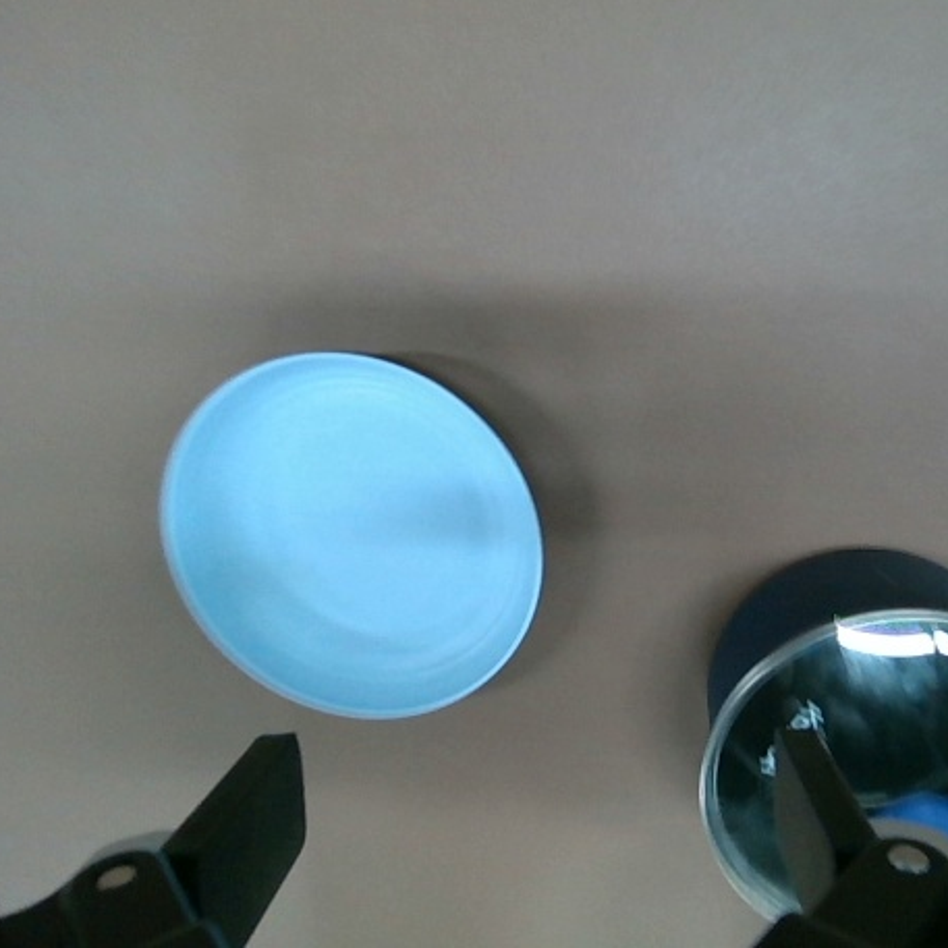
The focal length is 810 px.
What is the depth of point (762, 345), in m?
0.38
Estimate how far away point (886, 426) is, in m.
0.38
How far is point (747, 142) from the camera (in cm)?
35.8
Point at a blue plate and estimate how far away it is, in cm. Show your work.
Pixel: (349, 513)
Endpoints: (212, 395), (492, 675)
Span in pixels = √((492 - 212)² + (675 - 395)²) = 396 px
Actual span ≈ 19.6 cm
Depth = focal length × actual span / span in pixels = 810 × 19.6 / 396 = 40.1 cm
